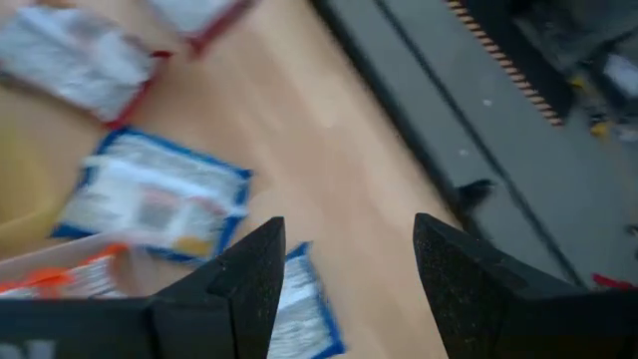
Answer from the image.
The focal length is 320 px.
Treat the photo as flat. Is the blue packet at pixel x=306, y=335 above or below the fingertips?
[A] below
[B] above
A
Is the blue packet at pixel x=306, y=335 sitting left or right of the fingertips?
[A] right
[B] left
B
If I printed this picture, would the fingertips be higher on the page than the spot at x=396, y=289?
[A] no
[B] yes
B
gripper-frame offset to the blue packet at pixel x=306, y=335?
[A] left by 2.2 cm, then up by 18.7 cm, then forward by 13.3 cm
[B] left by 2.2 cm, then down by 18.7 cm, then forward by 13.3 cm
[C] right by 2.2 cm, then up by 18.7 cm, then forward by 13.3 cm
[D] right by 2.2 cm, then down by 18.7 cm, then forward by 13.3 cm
B
